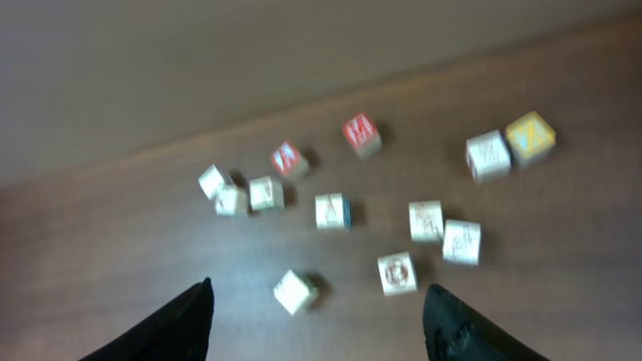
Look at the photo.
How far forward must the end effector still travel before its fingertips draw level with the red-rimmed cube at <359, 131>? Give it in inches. about 11.0 in
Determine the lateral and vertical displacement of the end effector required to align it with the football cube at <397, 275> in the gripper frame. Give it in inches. right 2.9 in, down 5.3 in
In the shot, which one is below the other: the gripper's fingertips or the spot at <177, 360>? the spot at <177, 360>
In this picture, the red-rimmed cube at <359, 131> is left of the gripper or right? right
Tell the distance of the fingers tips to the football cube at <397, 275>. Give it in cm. about 22.7 cm
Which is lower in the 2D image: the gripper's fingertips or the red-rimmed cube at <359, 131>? the gripper's fingertips
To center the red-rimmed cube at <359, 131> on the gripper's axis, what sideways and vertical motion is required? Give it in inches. right 1.7 in, down 1.2 in
